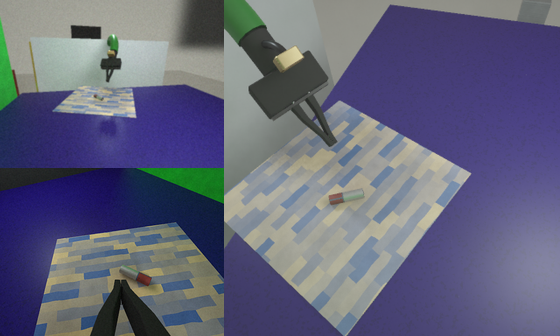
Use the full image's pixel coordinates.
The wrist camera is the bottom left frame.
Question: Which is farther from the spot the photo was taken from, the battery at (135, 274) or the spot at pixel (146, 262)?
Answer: the spot at pixel (146, 262)

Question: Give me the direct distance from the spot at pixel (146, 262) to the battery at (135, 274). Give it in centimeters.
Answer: about 6.0 cm

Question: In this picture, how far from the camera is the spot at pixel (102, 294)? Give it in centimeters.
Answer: about 24.3 cm

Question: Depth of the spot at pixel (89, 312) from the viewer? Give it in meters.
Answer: about 0.223 m

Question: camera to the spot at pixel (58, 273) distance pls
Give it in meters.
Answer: about 0.284 m

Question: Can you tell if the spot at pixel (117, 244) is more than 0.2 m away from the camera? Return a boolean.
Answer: true

